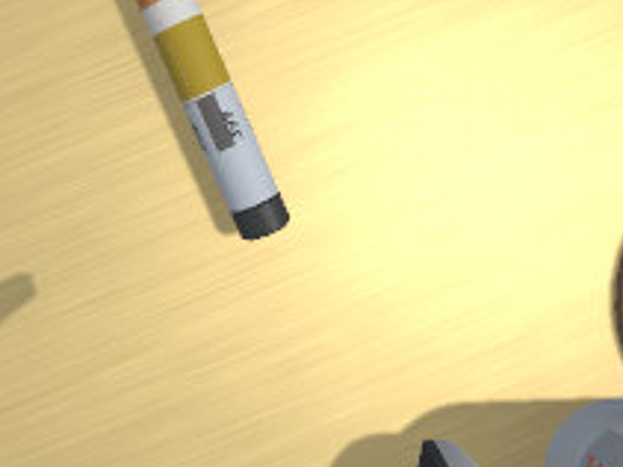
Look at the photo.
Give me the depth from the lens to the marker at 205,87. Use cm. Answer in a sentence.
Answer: That's 21.2 cm.
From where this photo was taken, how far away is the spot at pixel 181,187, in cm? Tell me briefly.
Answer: Roughly 23.1 cm.
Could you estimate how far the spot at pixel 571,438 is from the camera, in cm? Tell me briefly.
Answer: Around 27.6 cm.
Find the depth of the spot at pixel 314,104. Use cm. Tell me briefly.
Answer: Roughly 24.0 cm.
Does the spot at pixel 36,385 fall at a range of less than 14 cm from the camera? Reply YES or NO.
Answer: NO
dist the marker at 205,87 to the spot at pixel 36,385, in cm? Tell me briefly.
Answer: roughly 10.7 cm
